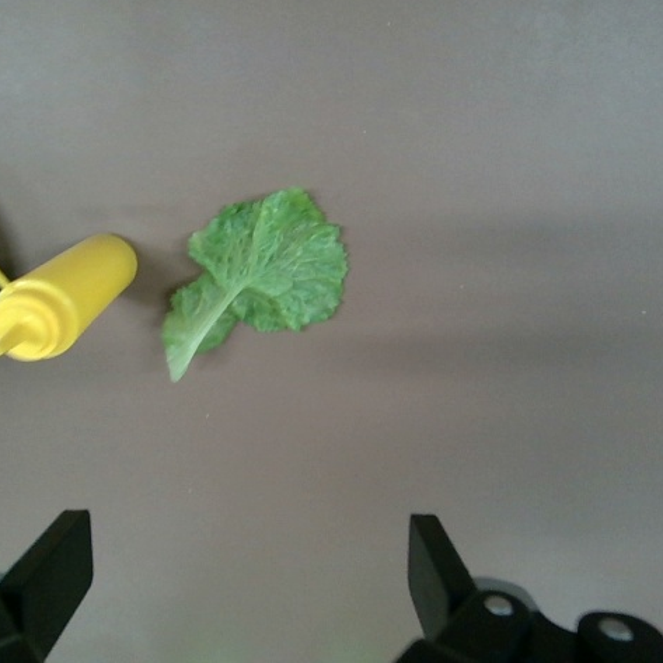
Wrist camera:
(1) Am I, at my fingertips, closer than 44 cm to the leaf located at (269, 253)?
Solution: yes
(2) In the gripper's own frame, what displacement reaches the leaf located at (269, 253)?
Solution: 0.3 cm to the left, 8.8 cm up and 25.9 cm forward
